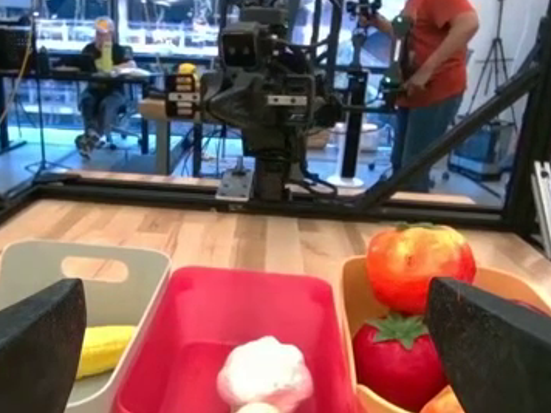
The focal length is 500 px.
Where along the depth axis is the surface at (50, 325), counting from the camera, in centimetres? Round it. 8cm
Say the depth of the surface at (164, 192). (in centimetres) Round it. 77cm
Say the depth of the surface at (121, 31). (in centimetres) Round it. 374cm
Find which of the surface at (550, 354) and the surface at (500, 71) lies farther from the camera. The surface at (500, 71)
